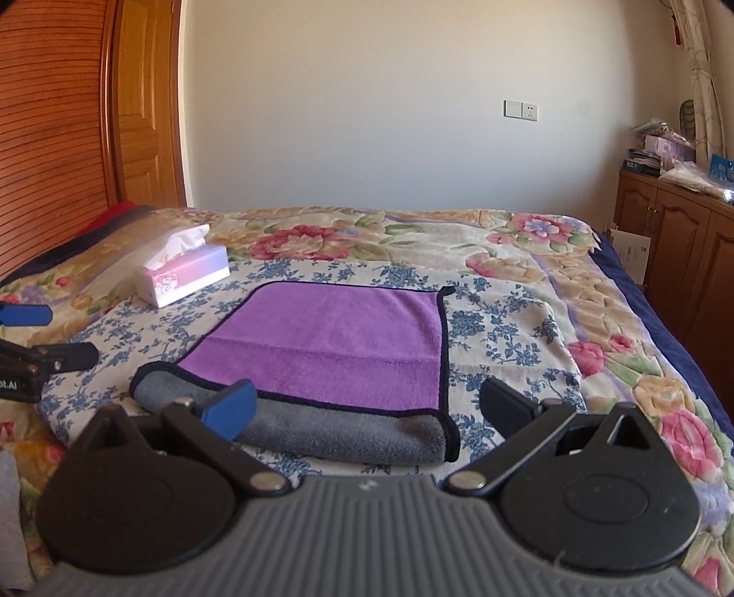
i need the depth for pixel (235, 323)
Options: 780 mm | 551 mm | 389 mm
389 mm
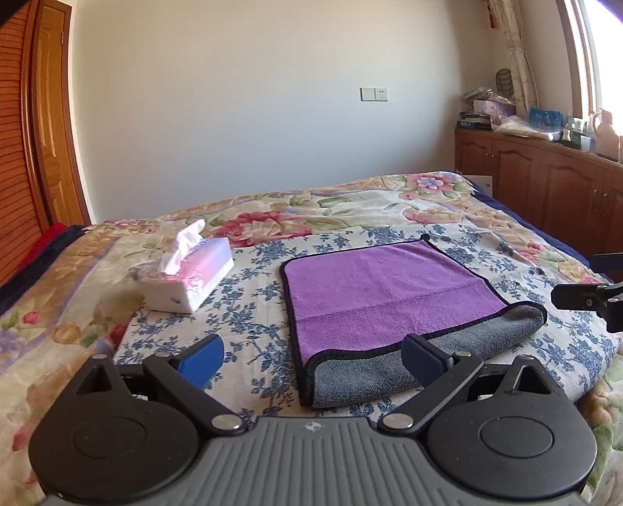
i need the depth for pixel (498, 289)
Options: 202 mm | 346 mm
346 mm
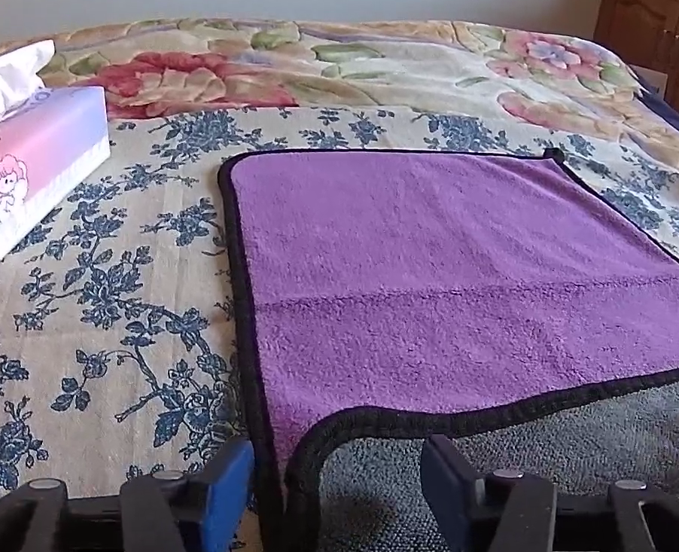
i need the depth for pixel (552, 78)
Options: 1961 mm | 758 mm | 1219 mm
758 mm
